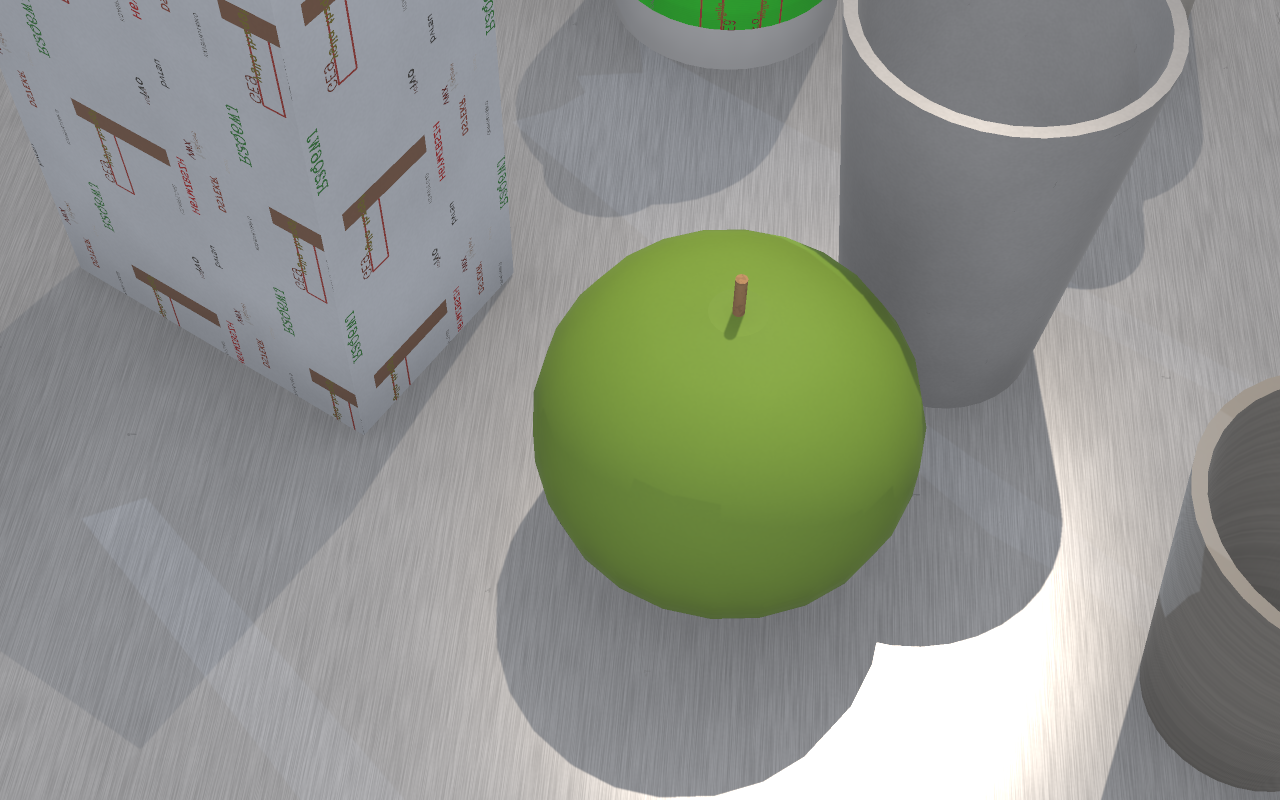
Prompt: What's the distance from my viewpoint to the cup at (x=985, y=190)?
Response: 33.6 centimeters.

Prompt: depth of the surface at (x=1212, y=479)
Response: 33.1 centimeters.

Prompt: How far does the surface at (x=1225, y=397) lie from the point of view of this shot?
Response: 41.6 centimeters.

